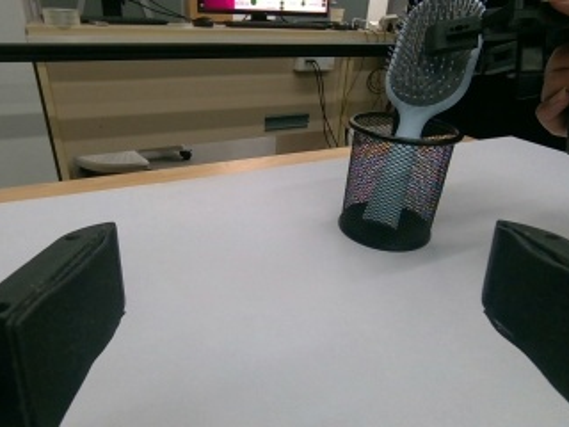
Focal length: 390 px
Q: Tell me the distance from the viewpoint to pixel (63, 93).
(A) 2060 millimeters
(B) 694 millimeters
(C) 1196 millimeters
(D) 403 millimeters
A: C
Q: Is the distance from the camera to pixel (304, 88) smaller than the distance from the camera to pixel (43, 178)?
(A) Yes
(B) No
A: B
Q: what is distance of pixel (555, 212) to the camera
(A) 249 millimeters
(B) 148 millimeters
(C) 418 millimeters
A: C
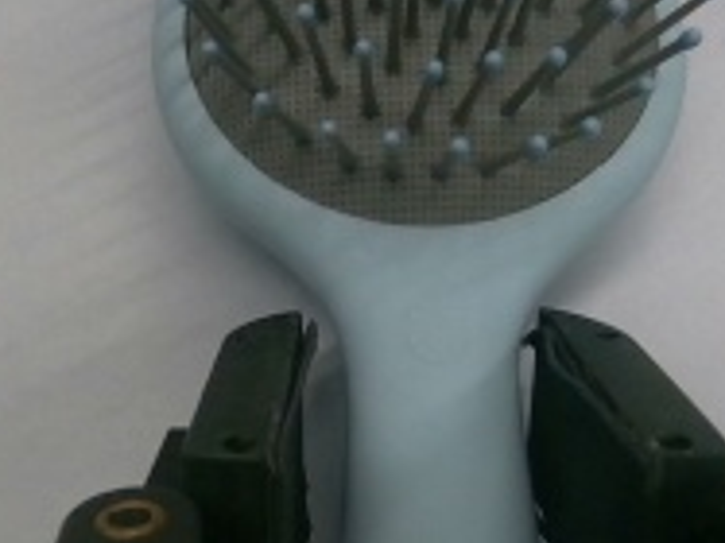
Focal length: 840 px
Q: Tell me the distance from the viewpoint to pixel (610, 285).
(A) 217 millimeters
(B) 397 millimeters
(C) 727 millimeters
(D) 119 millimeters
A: D
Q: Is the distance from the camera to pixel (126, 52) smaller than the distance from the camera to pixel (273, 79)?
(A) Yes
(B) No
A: B
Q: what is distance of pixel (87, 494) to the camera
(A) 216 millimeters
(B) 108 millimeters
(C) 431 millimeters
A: B
